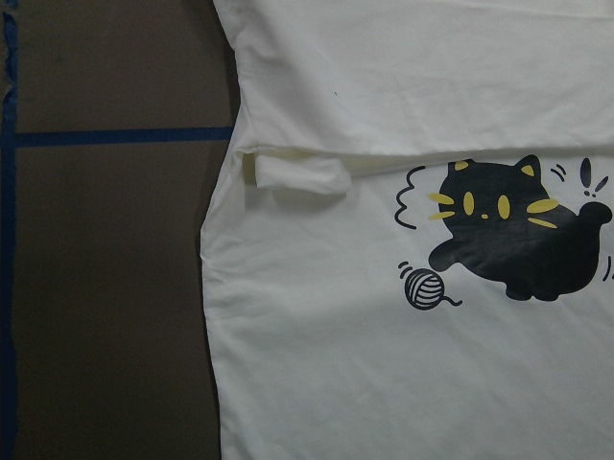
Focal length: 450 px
which farther the spot at (86, 372) vs the spot at (437, 146):
the spot at (437, 146)
true distance the spot at (75, 149) to the spot at (509, 200):
0.333 m
the spot at (509, 200) camera depth:
0.361 m
the spot at (62, 304) camera depth:
0.298 m
measured distance the spot at (86, 372) to the spot at (62, 304):
0.048 m
estimated depth of the spot at (300, 442):
0.308 m
real distance the spot at (437, 146) to the spot at (501, 357):
0.171 m
